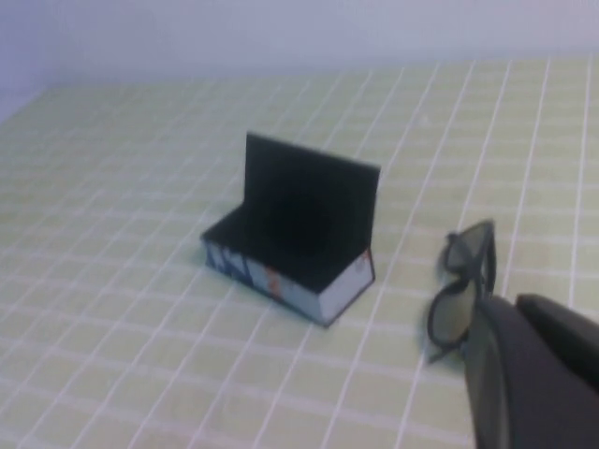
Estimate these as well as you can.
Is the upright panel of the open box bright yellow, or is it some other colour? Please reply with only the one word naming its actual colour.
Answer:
Black
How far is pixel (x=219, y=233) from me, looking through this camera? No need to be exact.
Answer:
0.56 m
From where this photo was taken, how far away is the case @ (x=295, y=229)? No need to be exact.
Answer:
0.52 m
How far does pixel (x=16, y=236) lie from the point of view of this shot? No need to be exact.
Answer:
0.74 m
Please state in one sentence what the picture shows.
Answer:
The picture shows an open object with an upright panel and an item resembling a pair of glasses on a pale surface marked with lines, with part of a gripper visible at the lower right.
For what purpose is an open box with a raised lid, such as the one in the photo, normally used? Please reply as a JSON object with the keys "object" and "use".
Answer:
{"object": "box", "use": "storing items"}
